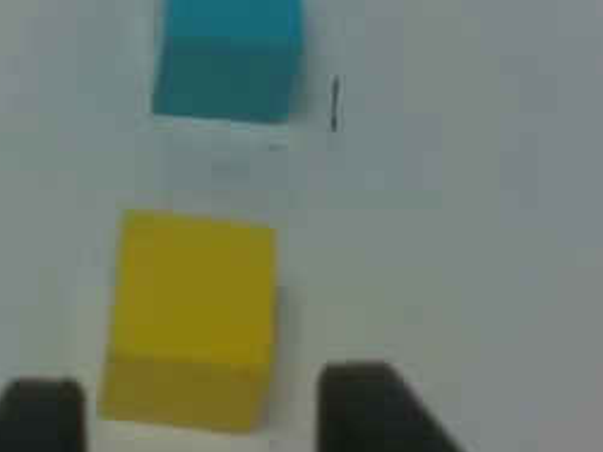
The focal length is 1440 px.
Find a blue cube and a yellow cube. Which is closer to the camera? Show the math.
Blue cube: at (229, 20), depth ≈ 41.1 cm
Yellow cube: at (190, 313), depth ≈ 35.6 cm
Compare the depths: 35.6 < 41.1
Answer: yellow cube
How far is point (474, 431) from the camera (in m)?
0.376
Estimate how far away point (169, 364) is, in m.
0.353
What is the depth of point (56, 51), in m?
0.446
